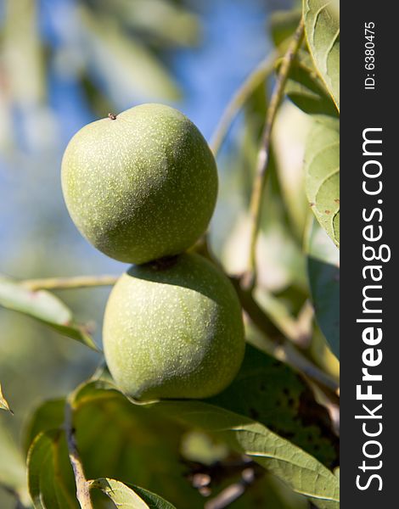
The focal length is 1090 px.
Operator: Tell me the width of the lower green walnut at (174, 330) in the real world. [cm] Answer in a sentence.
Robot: The real-world width of the lower green walnut at (174, 330) is close to 4.7 cm.
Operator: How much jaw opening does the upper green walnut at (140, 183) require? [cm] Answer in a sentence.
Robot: In reality, the upper green walnut at (140, 183) is 4.7 cm wide.
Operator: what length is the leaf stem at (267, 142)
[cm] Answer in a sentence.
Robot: The object referred to as the leaf stem at (267, 142) is roughly 9.1 cm long.
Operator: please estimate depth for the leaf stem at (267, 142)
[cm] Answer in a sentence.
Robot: The camera's distance to the leaf stem at (267, 142) comes out to 37.9 cm.
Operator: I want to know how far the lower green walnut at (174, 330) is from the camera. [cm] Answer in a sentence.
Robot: The distance between the lens and the lower green walnut at (174, 330) is 32.7 cm.
